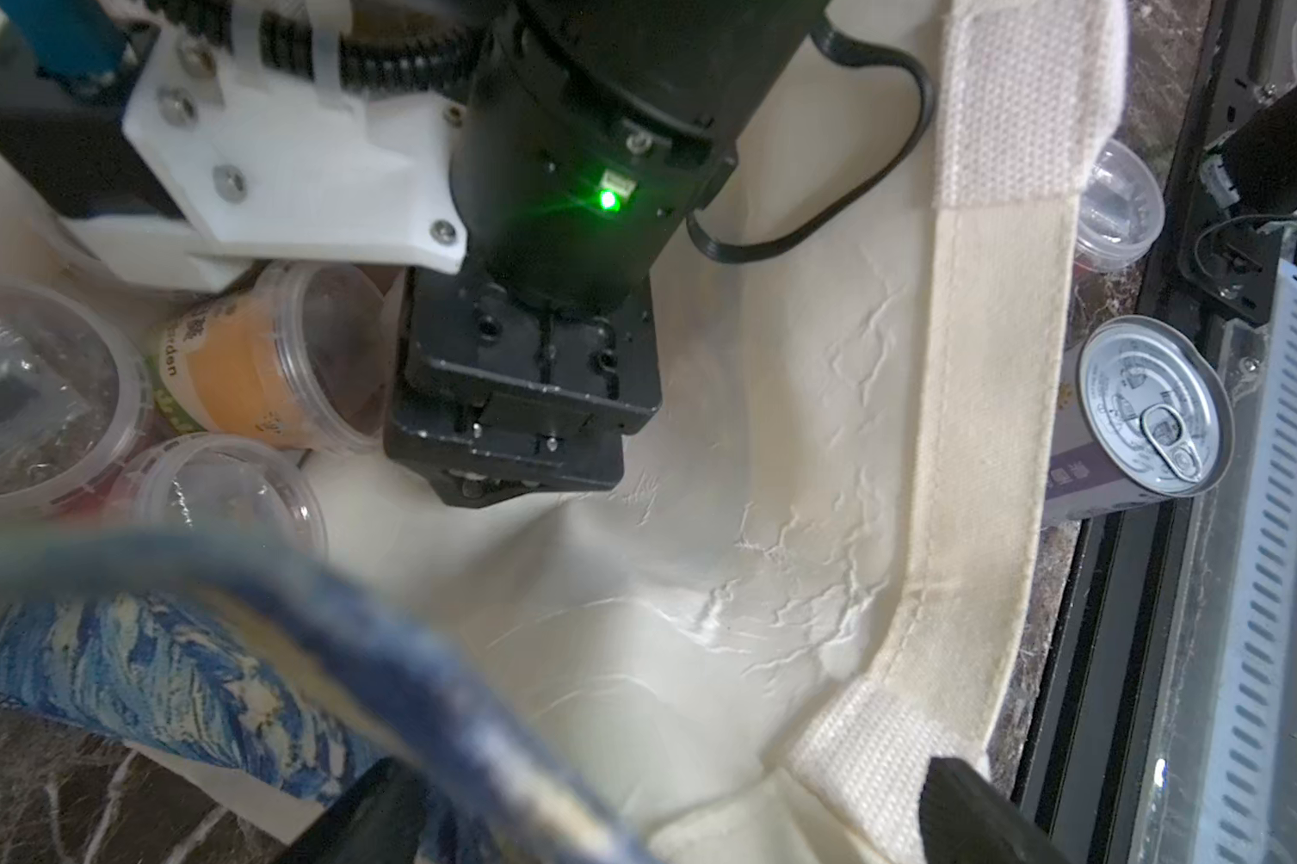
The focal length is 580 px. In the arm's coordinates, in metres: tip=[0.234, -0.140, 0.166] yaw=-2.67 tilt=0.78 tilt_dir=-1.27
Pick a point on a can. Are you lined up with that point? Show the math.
Can: at (1140, 431)
Going straight down, the gripper lands at: (614, 697)
Gap right in the image ~ 0.211 m
Gap up in the image ~ 0.098 m
Image right, in the arm's axes = (cos(yaw), sin(yaw)) = (cos(-2.67), sin(-2.67)) = (-0.891, -0.454)
Image up, in the arm's axes = (-sin(yaw), cos(yaw)) = (0.454, -0.891)
Move = gap right * image right + gap up * image up = 0.211 * (-0.891, -0.454) + 0.098 * (0.454, -0.891) = (-0.144, -0.183) m
Target = tip + move = (0.234, -0.140) + (-0.144, -0.183) = (0.090, -0.323) m
Length of the move = sqrt((-0.144)**2 + (-0.183)**2) = 0.233 m
Lined up (within 0.02 m)? 0.233 >= 0.02, so no
